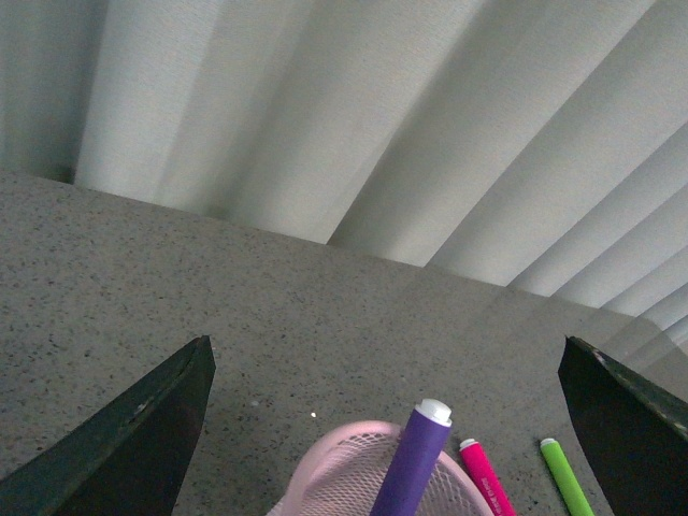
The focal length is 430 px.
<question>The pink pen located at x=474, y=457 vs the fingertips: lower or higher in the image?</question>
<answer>The pink pen located at x=474, y=457 is lower in the image.</answer>
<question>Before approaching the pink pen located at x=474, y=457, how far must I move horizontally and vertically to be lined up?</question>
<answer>In its own frame, the gripper should go toward the pink pen located at x=474, y=457 by 8.9 cm to the right and 21.4 cm down.</answer>
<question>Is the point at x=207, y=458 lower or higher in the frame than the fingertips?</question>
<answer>In the frame, the point at x=207, y=458 appears lower than the fingertips.</answer>
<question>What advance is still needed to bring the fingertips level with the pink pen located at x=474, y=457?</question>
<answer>The forward offset of the pink pen located at x=474, y=457 from the gripper's fingertips along the approach axis is 12.6 cm.</answer>
